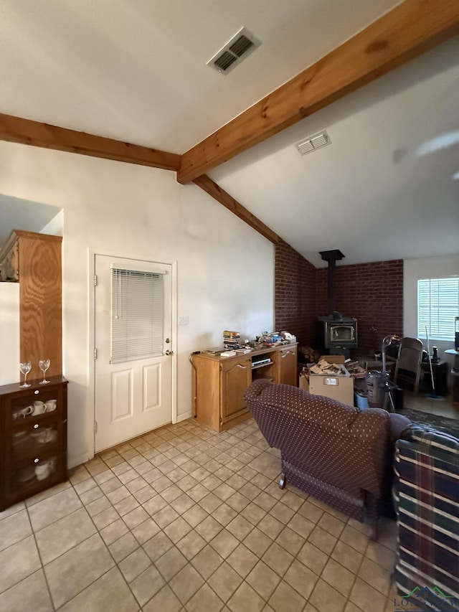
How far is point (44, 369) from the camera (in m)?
2.184
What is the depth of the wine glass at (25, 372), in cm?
208.4
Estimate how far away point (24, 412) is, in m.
1.978
